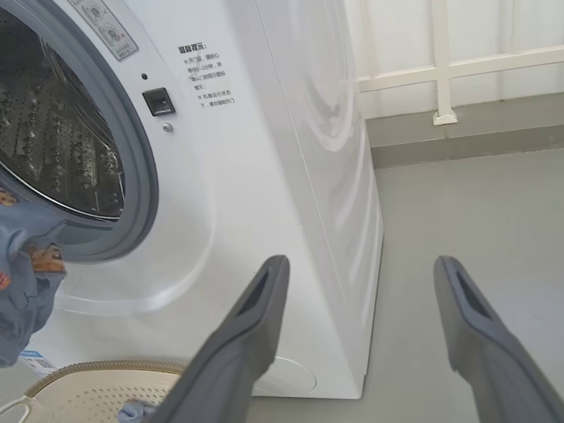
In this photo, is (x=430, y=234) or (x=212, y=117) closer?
(x=212, y=117)

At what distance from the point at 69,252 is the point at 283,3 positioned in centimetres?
39.2

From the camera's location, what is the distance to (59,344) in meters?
0.608

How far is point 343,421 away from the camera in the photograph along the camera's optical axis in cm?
49.9

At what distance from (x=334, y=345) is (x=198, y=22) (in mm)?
361

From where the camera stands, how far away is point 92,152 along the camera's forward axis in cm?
57.2

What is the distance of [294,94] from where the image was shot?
13.62 inches

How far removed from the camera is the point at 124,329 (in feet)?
1.756

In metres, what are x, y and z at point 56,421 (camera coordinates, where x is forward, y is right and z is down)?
(0.577, -0.322, 0.303)

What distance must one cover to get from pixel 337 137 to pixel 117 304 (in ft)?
1.193

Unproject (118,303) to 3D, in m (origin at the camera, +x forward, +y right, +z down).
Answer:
(0.522, -0.210, 0.121)

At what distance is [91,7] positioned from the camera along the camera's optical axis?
0.993 ft

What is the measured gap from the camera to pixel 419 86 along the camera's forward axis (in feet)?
3.395

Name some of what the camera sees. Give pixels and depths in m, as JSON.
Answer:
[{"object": "white railing", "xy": [545, 52], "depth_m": 0.828}]

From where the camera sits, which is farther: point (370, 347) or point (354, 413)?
point (370, 347)

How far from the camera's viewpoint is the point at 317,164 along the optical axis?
0.392 metres

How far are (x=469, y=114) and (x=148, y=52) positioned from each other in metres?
0.998

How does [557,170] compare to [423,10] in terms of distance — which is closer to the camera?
[557,170]
